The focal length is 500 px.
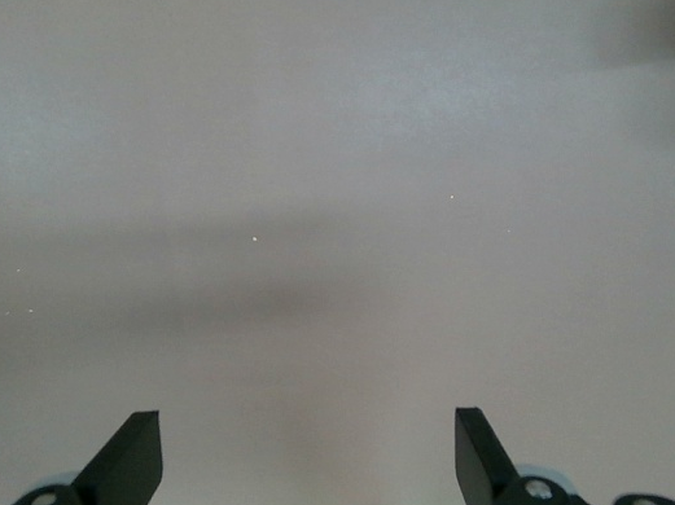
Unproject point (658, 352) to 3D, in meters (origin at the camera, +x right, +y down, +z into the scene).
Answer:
(0.407, 0.127, 0.631)

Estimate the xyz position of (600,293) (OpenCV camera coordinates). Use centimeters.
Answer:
(32.6, 5.0, 61.8)

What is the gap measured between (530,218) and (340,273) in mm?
241

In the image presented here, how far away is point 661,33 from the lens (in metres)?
0.548

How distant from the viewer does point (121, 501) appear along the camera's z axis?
0.422 ft

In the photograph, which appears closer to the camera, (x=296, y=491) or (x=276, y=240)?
(x=276, y=240)

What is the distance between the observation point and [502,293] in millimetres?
624

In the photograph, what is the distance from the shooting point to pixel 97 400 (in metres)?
0.684

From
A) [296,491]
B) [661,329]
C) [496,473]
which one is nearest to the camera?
[496,473]

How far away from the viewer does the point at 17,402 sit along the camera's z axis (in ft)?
2.266

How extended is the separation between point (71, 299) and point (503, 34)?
624 mm

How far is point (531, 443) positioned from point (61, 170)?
698mm

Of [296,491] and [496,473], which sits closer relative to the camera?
[496,473]

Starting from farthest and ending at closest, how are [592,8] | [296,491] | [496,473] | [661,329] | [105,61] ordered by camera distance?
[296,491], [661,329], [105,61], [592,8], [496,473]

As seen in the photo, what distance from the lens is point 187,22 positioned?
0.570 metres

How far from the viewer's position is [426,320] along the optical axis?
0.636 metres

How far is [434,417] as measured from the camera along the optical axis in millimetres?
665

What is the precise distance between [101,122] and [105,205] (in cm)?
10.1

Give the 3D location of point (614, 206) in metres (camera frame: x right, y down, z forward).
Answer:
(0.332, -0.055, 0.593)

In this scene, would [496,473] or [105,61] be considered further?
[105,61]

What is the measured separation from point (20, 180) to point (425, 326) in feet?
1.773

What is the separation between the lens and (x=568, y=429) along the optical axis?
0.660 metres

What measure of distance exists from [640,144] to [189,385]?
0.636m
